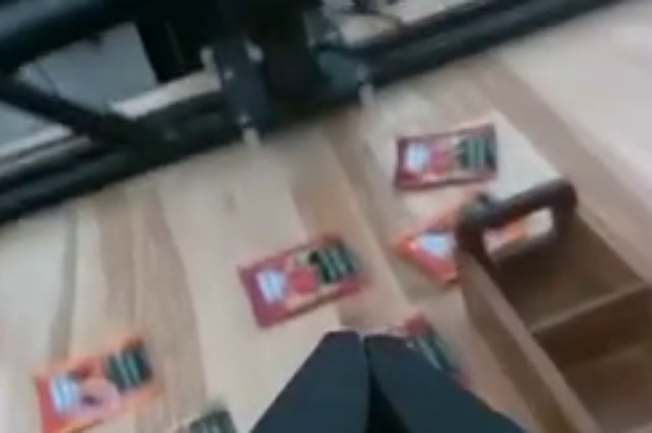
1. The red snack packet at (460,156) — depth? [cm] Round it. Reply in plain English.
64 centimetres or so.
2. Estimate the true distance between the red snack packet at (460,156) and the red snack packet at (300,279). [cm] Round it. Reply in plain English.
Somewhere around 16 centimetres.
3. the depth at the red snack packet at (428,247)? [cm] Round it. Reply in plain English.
Maybe 56 centimetres.
